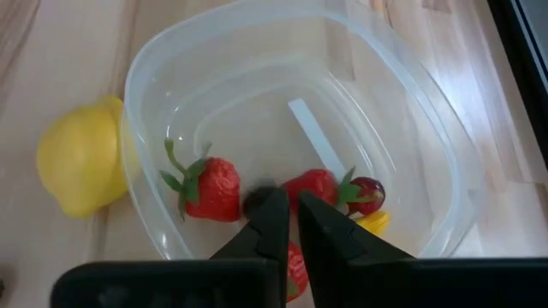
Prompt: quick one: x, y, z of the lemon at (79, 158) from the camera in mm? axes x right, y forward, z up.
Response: (-81, 117, -2)

